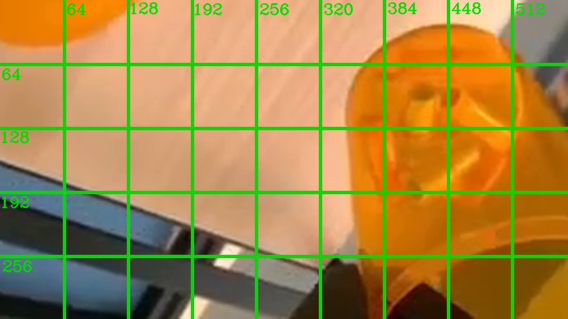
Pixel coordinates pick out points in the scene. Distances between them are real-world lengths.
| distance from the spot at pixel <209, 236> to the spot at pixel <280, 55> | 2.6in |
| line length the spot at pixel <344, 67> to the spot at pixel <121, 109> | 2.7in |
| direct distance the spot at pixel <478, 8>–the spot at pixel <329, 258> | 4.1in |
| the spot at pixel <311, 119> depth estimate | 9.2in |
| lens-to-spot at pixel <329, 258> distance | 10.6in |
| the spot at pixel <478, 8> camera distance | 9.3in |
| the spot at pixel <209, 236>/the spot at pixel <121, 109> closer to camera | The spot at pixel <121, 109> |
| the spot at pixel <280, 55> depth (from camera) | 8.6in |
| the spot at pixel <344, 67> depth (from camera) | 9.0in |
